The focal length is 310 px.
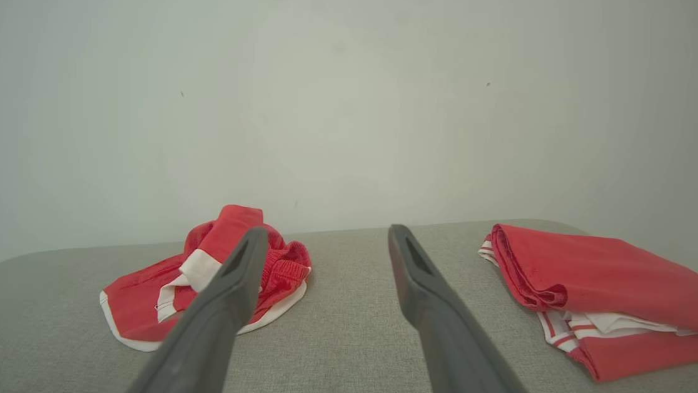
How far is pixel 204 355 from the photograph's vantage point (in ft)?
0.199

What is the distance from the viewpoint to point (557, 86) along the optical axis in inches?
22.38

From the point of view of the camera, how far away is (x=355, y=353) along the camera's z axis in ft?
0.821

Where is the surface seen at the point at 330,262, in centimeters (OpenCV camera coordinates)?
(-2.4, 8.7, 39.5)

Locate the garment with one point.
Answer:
(157, 291)

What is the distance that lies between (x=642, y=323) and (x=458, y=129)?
43.1cm

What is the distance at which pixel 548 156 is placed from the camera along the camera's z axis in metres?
0.604

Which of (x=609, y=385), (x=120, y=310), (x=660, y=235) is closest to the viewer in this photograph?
(x=609, y=385)

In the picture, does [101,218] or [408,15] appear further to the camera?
[101,218]

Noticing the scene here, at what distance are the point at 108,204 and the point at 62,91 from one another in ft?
0.817

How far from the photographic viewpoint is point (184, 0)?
55.9cm

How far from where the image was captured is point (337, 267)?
0.380 meters

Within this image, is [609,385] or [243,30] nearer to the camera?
[609,385]

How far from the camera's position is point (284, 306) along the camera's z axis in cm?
30.6

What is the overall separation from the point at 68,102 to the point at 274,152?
17.70 inches

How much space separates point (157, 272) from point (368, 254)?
270 mm

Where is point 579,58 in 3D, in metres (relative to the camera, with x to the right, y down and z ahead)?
(0.403, -0.240, 0.553)

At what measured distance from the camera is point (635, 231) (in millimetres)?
637
